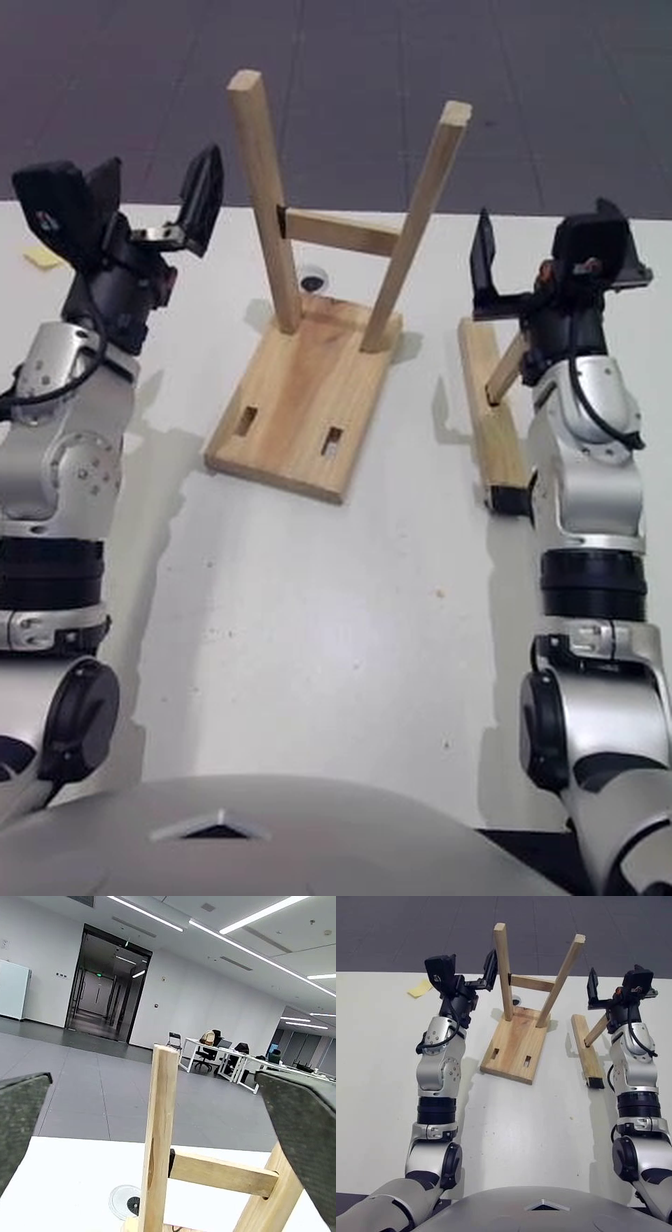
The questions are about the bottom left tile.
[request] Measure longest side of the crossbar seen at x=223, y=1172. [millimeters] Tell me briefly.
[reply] Best guess, 106 mm.
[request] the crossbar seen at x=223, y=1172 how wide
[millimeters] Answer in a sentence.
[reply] That'd be about 28 mm.
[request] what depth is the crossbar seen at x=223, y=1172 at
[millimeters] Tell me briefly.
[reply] Depth: 215 mm.
